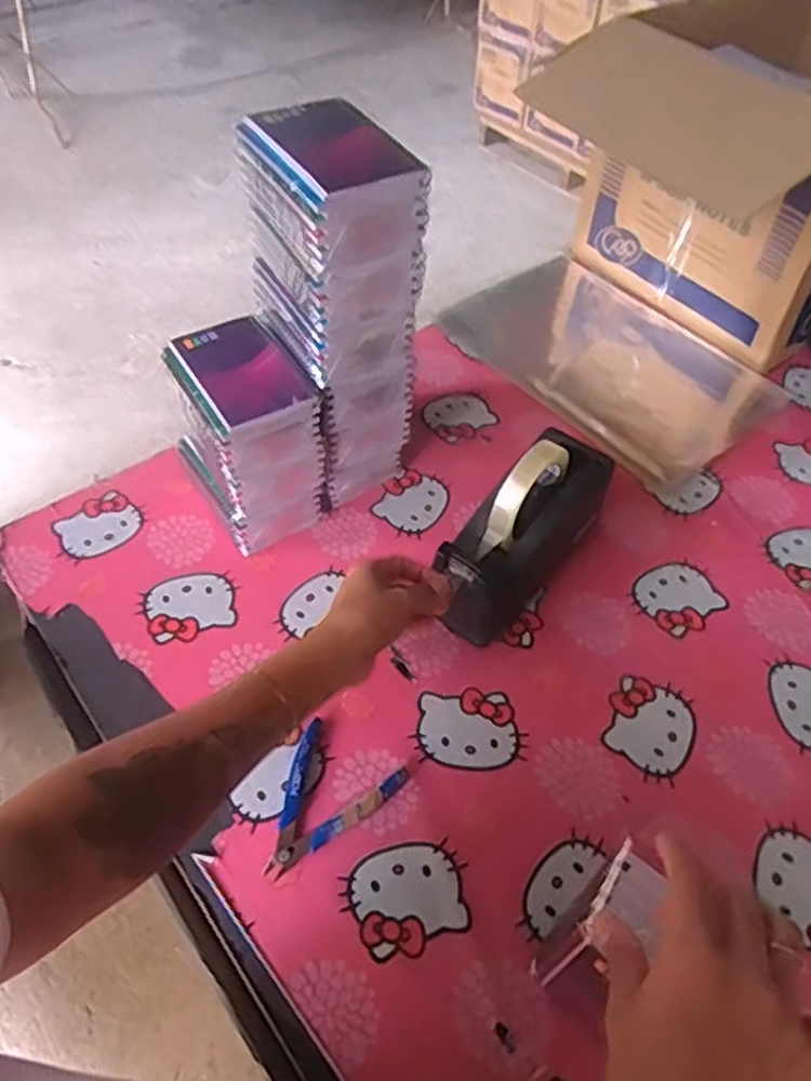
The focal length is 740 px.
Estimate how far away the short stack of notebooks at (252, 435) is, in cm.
69.3
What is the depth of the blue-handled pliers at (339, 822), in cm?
56.2
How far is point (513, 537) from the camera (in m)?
0.634
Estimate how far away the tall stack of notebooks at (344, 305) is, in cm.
65.8
